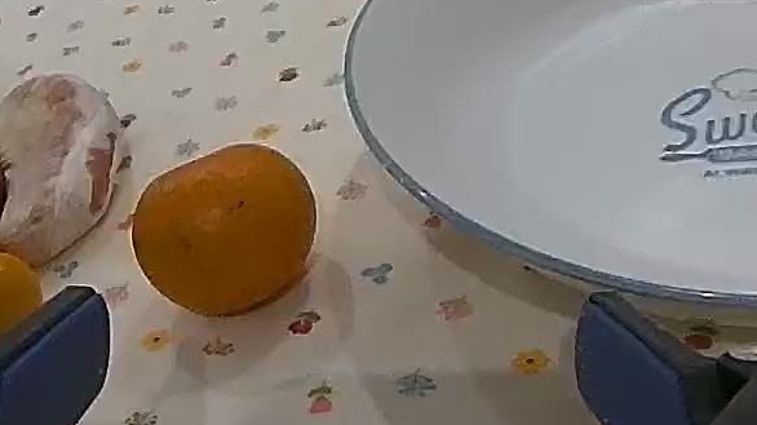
Q1. I'm about to grab the small orange at x=221, y=231. How wide is it? Tell me briefly.
A1. Roughly 4.4cm.

Q2. Distance between the white plate at x=602, y=74 and the small orange at x=221, y=231 please
Tell me briefly.
A2. ~12.3cm

Q3. distance from camera to the small orange at x=221, y=231? Tell me briefly.
A3. Roughly 21.2cm.

Q4. From where this photo was taken, how far away is the white plate at x=602, y=74? Tell me briefly.
A4. Roughly 27.1cm.

